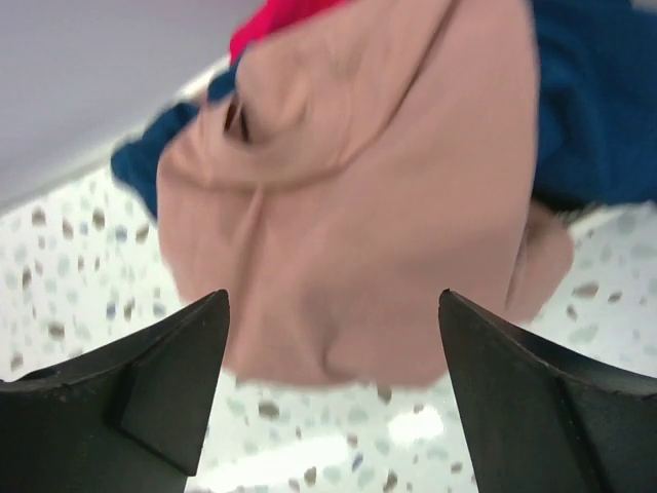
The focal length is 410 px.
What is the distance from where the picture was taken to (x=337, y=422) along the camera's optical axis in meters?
0.374

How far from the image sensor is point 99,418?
68 mm

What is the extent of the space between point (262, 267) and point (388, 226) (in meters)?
0.079

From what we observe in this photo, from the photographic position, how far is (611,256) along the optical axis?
33.8cm

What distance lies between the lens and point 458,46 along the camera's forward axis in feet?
0.678

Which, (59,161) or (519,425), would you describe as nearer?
(519,425)

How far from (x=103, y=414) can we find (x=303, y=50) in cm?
23.5

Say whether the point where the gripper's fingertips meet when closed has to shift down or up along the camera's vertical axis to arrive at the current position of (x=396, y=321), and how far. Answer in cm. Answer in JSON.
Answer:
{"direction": "down", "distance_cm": 2.2}

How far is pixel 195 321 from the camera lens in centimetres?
11.3

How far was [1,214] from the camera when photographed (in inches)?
17.87

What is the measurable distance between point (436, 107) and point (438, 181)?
0.039m

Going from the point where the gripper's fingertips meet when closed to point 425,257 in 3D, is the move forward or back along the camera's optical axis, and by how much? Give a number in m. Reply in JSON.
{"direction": "forward", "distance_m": 0.072}

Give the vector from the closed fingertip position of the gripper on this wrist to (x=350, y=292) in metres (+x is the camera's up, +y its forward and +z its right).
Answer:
(-0.005, 0.083, 0.009)

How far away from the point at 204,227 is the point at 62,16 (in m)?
0.197

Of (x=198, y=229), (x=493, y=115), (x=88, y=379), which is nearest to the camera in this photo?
(x=88, y=379)

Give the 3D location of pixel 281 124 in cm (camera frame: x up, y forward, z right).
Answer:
(7.8, 24.7, -3.4)

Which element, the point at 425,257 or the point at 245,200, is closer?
the point at 425,257

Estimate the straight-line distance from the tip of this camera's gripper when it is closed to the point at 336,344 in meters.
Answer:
0.099

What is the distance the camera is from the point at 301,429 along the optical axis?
38.0 centimetres

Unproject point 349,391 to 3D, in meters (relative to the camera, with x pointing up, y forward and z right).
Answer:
(-0.129, 0.373, 0.012)

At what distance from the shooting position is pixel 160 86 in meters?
0.391

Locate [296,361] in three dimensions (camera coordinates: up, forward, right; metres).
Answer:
(-0.065, 0.243, -0.024)

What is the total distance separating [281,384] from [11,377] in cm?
37.9

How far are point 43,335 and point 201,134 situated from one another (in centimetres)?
33.4

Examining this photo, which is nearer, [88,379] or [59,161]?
[88,379]

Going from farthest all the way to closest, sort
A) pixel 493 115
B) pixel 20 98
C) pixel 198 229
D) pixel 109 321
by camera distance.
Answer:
1. pixel 109 321
2. pixel 20 98
3. pixel 198 229
4. pixel 493 115

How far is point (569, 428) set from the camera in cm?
6.6
